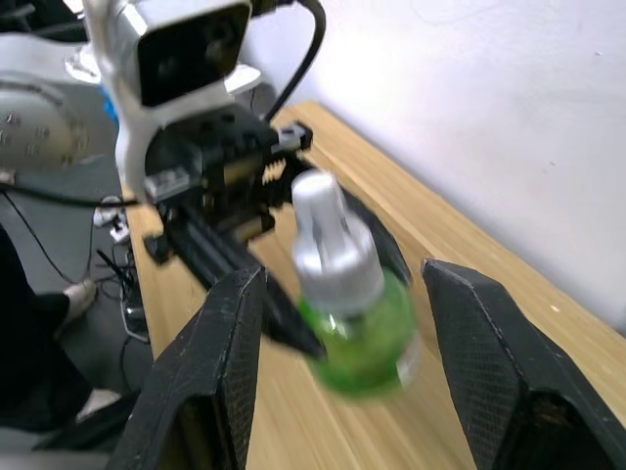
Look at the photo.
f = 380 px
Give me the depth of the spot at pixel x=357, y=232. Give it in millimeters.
114 millimeters
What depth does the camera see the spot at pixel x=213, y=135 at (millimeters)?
159 millimeters
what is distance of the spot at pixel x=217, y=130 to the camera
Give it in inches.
6.4 inches
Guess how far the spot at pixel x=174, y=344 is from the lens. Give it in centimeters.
6.9 centimeters
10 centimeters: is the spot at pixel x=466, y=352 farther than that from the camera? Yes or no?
No
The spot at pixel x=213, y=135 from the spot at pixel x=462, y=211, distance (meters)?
0.301 meters
